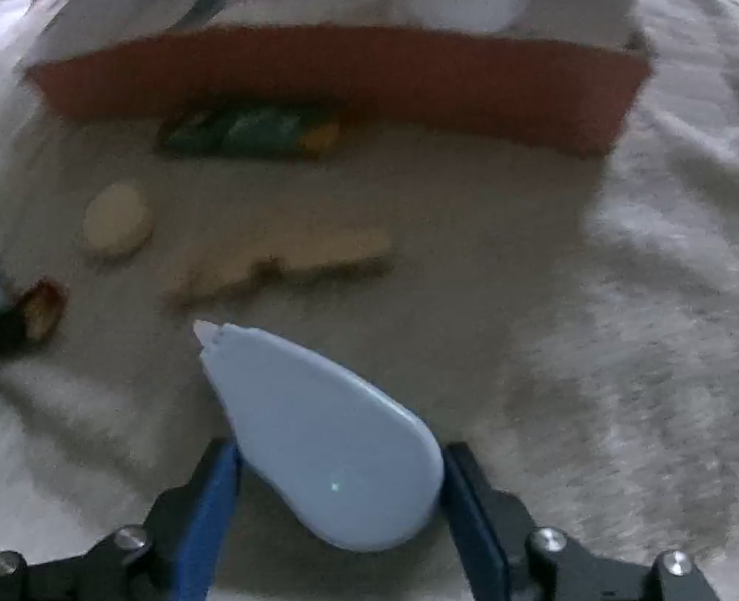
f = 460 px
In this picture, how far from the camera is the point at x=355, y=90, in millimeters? 155 millimeters.
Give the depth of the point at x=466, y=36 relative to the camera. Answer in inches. 5 inches.
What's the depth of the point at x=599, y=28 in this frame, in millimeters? 169 millimeters.
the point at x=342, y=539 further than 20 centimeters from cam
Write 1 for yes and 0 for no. 0
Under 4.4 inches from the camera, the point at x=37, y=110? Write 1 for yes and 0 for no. 0
